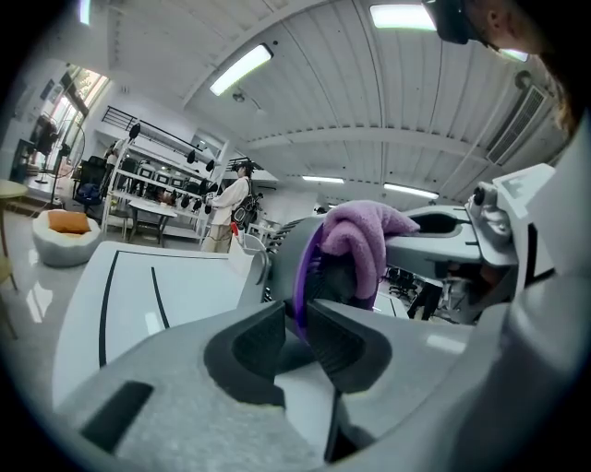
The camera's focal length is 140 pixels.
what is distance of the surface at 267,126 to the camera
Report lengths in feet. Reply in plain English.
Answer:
Depth: 8.4 feet.
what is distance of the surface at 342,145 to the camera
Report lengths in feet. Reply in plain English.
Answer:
Depth: 8.3 feet.
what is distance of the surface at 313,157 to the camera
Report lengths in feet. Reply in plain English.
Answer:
Depth: 11.0 feet.
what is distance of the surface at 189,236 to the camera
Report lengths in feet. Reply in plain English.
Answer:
Depth: 8.6 feet.
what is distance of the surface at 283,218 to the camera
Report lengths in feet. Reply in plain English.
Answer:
Depth: 17.9 feet.
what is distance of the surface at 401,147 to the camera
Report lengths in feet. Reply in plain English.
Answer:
Depth: 6.3 feet.
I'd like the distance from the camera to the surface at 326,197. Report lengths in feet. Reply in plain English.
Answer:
Somewhere near 18.0 feet.
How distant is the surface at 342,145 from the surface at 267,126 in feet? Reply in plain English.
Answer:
Best guess: 5.4 feet.
